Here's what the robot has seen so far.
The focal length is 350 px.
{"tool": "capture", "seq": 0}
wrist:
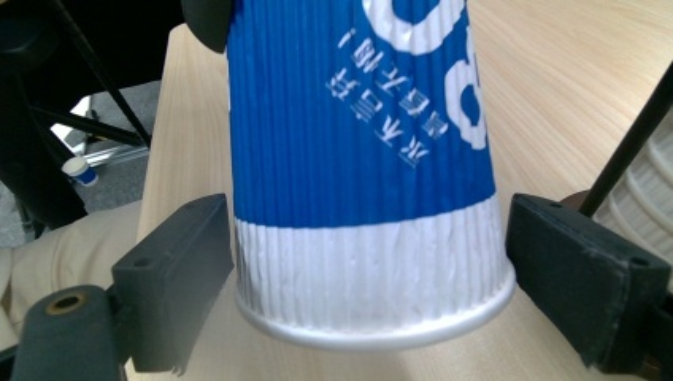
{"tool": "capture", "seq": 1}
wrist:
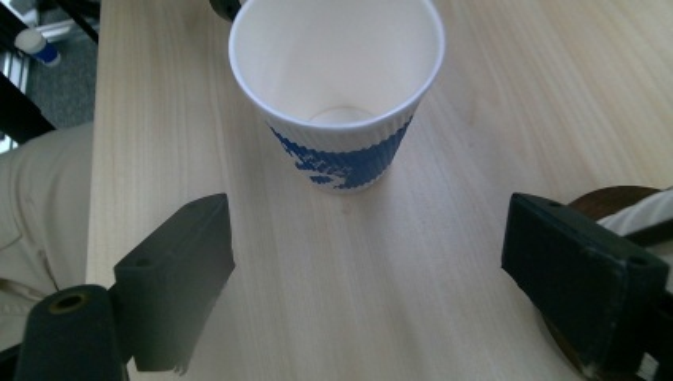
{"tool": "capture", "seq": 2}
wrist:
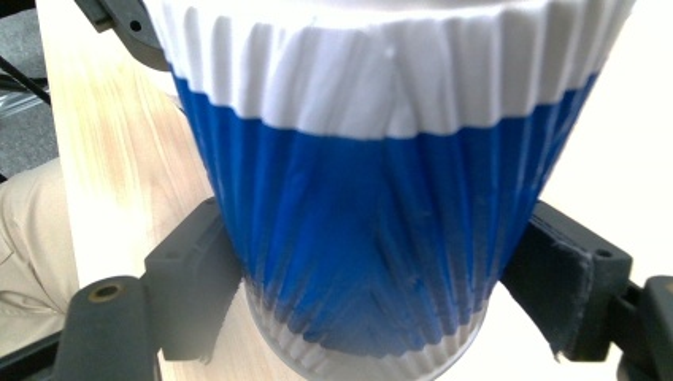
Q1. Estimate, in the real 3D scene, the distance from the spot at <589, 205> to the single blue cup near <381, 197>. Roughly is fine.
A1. Looks like 281mm.

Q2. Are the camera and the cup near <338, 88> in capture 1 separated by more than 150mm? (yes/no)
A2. Yes.

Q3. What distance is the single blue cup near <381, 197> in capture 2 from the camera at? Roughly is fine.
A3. Roughly 49mm.

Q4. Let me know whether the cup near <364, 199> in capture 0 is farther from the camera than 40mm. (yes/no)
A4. Yes.

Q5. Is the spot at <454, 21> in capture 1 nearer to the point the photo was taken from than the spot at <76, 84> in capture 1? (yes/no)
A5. Yes.

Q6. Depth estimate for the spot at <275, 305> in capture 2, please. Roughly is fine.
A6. Roughly 71mm.

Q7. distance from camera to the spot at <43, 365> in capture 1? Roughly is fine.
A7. That's 48mm.

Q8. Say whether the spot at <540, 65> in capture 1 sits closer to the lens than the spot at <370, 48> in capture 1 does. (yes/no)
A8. No.

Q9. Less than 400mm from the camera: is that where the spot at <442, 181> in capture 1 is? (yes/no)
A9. Yes.

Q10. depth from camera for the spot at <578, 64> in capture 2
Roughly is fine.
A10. Close to 44mm.

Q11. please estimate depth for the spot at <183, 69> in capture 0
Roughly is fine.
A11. About 389mm.

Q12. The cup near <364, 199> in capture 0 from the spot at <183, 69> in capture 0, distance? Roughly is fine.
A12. They're about 386mm apart.

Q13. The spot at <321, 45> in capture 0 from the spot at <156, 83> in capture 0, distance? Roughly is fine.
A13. Just about 1795mm.

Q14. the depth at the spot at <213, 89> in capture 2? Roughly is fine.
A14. Somewhere near 46mm.

